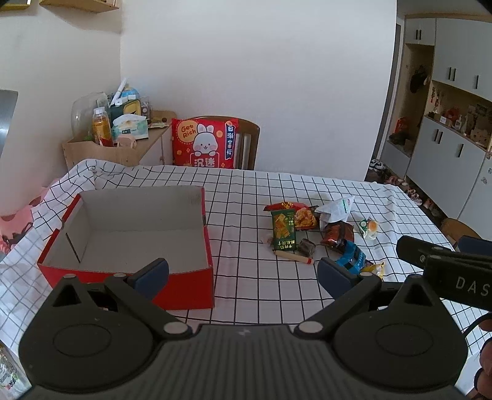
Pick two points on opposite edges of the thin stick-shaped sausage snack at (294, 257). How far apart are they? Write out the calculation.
Real size ≈ 8.1 cm
Endpoints: (274, 252), (313, 262)
Size in pixels = √((313 − 274)² + (262 − 252)²) = 40 px
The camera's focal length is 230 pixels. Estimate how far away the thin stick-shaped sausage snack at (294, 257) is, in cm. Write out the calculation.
Depth = focal length × real size / size in pixels = 230 × 8.1 / 40 = 46.6 cm
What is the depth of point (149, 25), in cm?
87.9
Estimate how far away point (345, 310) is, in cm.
6.6
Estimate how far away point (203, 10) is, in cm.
86.7
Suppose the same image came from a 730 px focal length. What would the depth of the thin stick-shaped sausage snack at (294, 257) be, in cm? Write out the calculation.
Depth = focal length × real size / size in pixels = 730 × 8.1 / 40 = 147.8 cm
